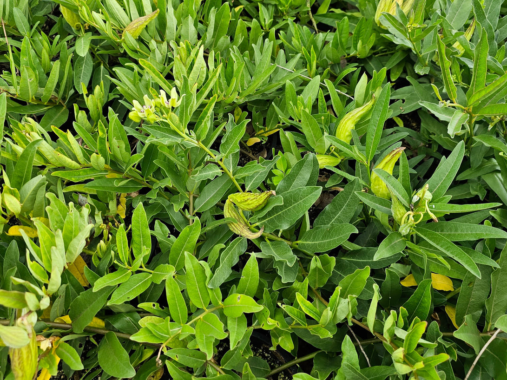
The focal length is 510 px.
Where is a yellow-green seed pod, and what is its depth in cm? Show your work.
Position in the image: (387, 167)
Endpoints: (376, 195), (398, 147)
Apparent span = √((398 − 376)² + (195 − 147)²) = 53 px
Real span ≈ 4.8 cm
Distance from the camera = focal length × real span / apparent span = 510 × 4.8 / 53 = 46.2 cm
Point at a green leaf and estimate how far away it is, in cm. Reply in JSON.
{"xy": [502, 283], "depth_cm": 44.2}
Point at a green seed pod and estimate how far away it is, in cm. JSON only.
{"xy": [385, 1], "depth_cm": 60.4}
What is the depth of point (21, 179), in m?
0.448
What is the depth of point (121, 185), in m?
0.483
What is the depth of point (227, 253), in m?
0.460
